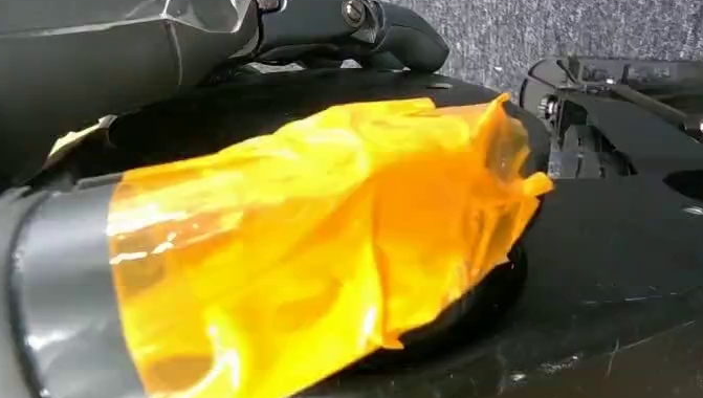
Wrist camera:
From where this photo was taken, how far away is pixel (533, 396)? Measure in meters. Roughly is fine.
about 0.10 m
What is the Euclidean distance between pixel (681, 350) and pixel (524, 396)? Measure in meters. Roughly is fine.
about 0.05 m
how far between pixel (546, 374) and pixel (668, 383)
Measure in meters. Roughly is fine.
about 0.04 m
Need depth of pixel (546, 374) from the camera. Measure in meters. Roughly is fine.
about 0.09 m
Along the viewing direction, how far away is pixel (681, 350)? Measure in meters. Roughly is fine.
about 0.11 m
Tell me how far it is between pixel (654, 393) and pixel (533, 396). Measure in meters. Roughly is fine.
about 0.04 m
